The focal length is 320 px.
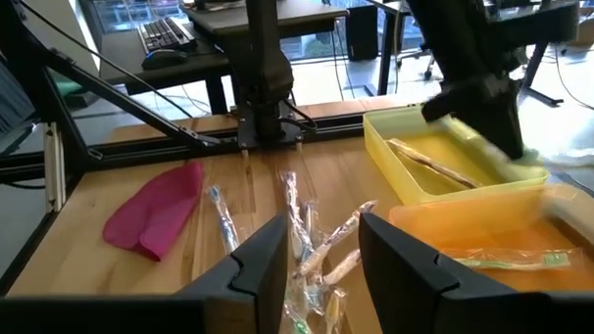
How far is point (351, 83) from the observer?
302.0 centimetres

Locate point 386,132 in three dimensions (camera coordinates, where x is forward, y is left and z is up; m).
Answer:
(0.628, -0.178, 0.068)

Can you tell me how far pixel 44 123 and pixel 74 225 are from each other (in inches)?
7.58

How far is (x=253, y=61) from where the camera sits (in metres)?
0.539

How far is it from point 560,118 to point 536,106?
0.759ft

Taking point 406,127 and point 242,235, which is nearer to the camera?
point 242,235

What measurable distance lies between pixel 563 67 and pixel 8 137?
16.403 feet

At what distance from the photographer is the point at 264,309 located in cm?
6.5

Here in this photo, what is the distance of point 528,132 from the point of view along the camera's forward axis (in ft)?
7.228

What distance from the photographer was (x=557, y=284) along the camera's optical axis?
0.357m

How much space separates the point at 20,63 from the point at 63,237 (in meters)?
0.267

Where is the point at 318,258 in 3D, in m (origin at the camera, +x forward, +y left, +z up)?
(0.385, -0.026, -0.111)

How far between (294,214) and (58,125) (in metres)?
0.433

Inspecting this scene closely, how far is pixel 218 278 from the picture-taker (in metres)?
0.063

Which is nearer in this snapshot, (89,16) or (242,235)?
(242,235)

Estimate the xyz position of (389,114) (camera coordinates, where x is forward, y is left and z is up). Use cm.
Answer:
(61.5, -18.0, 10.3)

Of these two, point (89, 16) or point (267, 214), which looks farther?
point (89, 16)

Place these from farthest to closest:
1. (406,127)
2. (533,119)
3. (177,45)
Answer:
(533,119), (177,45), (406,127)

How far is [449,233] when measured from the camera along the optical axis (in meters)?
0.420

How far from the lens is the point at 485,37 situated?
0.934ft

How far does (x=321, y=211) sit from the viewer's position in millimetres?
480

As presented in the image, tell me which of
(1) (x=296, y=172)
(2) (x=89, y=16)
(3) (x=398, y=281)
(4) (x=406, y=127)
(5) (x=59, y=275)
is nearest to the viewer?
(3) (x=398, y=281)

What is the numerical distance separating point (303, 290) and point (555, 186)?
1.172 feet
